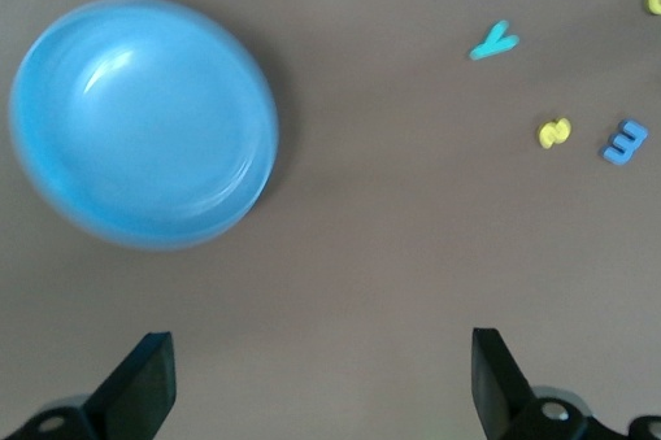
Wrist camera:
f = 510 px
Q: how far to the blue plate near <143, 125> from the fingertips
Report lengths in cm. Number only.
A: 29.9
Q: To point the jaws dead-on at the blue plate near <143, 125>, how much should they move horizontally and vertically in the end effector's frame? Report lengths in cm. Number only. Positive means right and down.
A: (-16.2, -6.1)
